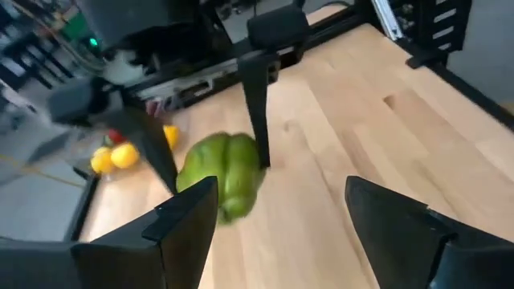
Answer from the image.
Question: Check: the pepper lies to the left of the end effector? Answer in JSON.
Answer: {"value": true}

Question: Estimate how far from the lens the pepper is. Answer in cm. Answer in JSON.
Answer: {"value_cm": 16.0}

